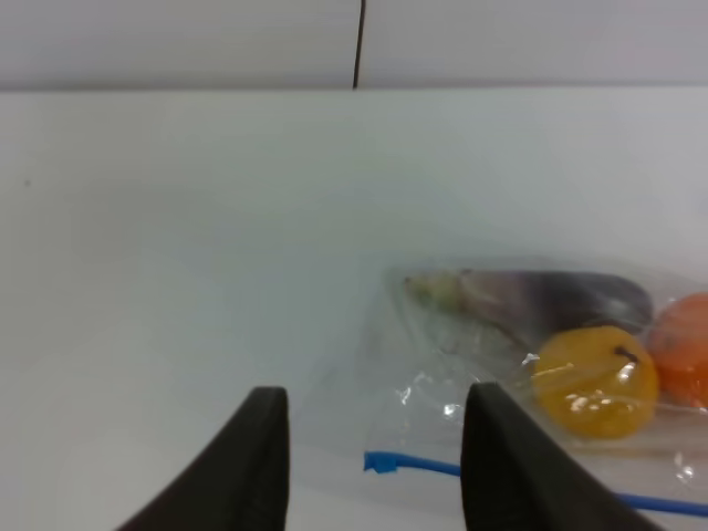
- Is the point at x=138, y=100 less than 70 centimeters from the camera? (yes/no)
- yes
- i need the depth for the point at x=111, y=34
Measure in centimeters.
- 51.6 centimeters
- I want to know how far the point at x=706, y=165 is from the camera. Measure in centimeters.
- 54.3 centimeters
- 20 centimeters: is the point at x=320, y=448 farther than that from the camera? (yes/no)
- yes
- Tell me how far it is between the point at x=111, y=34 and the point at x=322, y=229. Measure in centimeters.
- 22.3 centimeters
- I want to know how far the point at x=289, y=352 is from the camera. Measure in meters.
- 0.422 meters
